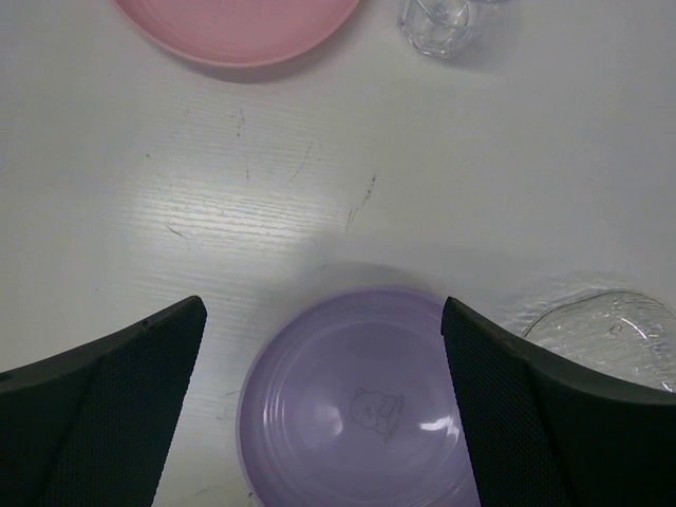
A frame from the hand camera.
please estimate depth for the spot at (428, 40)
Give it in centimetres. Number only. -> 30.7
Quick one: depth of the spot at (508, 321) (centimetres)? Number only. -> 31.8
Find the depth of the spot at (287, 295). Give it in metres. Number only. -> 0.308
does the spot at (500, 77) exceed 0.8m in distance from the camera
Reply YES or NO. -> NO.
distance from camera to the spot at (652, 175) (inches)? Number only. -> 12.6
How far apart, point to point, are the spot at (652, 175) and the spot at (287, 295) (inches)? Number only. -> 11.7
